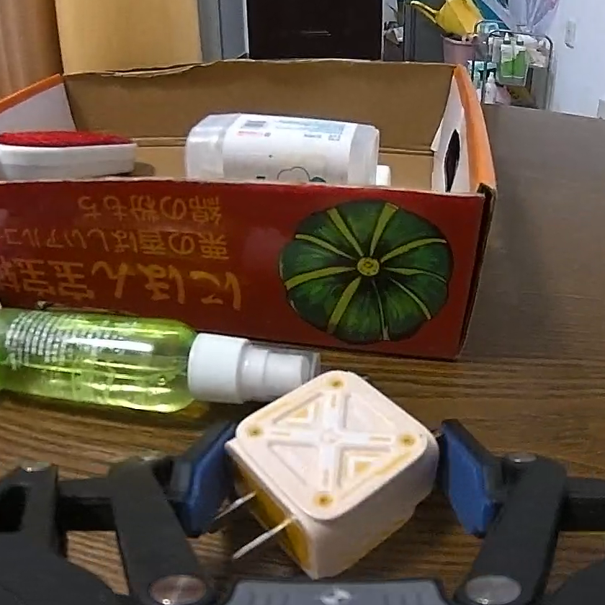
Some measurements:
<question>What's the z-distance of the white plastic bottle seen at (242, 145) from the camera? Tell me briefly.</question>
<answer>22.0 centimetres.</answer>
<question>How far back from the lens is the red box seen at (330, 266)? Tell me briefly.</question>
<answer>About 18.2 centimetres from the camera.</answer>
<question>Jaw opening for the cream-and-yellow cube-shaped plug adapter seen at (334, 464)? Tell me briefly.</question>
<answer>Something like 4.3 centimetres.</answer>
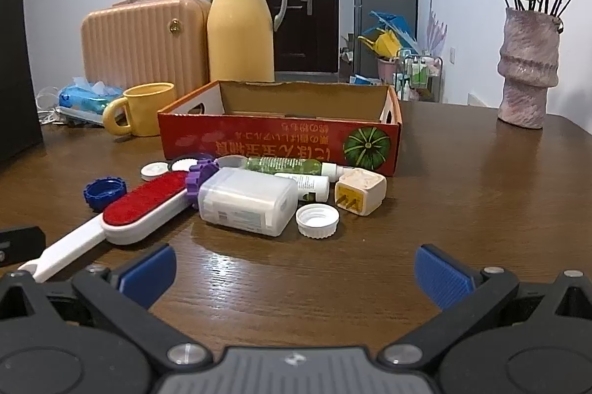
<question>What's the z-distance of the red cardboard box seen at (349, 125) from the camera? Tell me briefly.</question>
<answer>43.8 centimetres.</answer>
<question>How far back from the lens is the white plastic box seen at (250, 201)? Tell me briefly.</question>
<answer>About 33.6 centimetres from the camera.</answer>
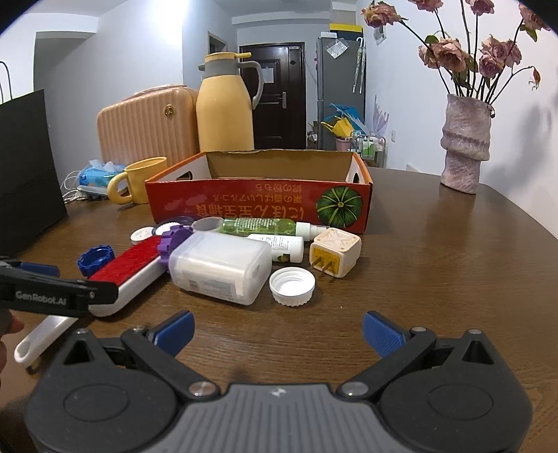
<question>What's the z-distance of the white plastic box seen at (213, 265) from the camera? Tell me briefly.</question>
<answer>22.1 centimetres.</answer>
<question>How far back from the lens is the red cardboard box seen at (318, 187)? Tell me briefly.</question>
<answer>About 30.9 centimetres from the camera.</answer>
